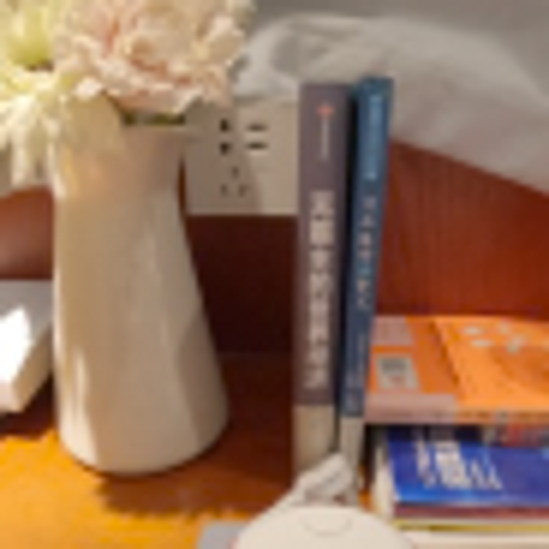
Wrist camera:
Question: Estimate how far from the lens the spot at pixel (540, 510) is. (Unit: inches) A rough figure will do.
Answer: 10 in

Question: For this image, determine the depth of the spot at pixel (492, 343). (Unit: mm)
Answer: 380 mm

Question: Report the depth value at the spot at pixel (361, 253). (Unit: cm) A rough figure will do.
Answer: 25 cm

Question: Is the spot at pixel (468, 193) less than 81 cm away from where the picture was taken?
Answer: yes

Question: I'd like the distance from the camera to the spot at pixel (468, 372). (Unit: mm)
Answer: 338 mm

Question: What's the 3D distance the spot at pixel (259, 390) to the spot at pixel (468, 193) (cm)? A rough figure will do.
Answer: 24 cm

